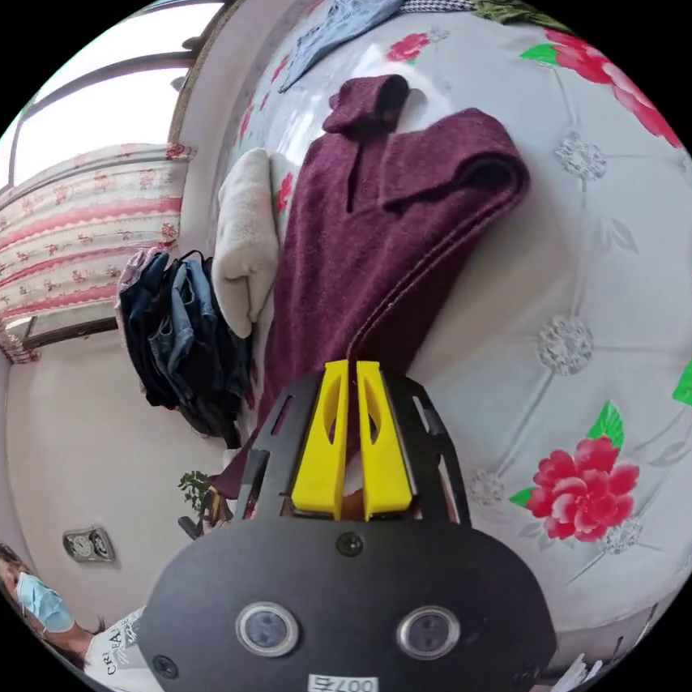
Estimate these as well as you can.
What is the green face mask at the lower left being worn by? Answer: The face mask is light blue rather than green, and it is worn by a person.
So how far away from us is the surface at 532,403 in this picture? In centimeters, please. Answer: Around 12.0cm.
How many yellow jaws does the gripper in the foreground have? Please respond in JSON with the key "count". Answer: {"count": 2}
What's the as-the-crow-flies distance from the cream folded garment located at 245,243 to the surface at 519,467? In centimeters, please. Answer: Around 47.6cm.
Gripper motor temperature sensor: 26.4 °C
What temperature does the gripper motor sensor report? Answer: 26.4 °C
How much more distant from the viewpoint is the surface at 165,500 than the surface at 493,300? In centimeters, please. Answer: Around 105.1cm.
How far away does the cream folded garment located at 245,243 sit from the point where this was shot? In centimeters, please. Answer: Around 36.4cm.
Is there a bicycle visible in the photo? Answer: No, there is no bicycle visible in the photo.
